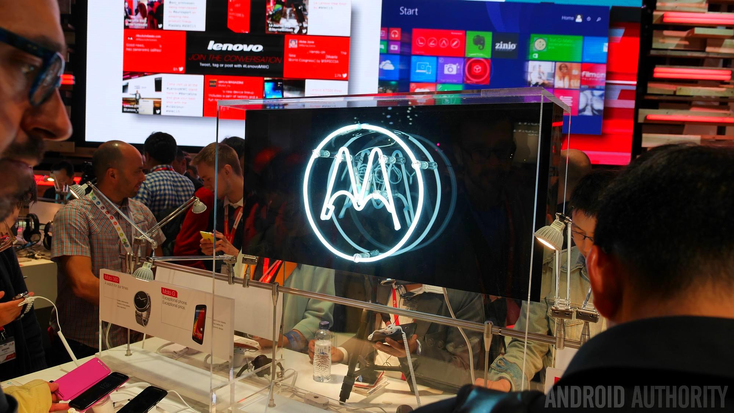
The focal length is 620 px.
whether pixel (535, 174) is farther from the viewer than the plastic water bottle
Reply YES or NO. NO
Is the white charging cable at (411, 367) out past 15 ft from the camera? Reply YES or NO. NO
Compute the depth of pixel (286, 334) in camera coordinates. That's 6.8 ft.
Camera-to-lanyard at (111, 220) range? Estimated at 8.6 ft.
Find the distance between pixel (533, 107) and the camera. Its depth is about 5.2 ft.
How far back from the lens is pixel (448, 213)? The depth is 5.6 ft.
Estimate how far the lanyard at (111, 220) lies from the plastic water bottle at (322, 353) in the physical scene. About 3.9 ft.
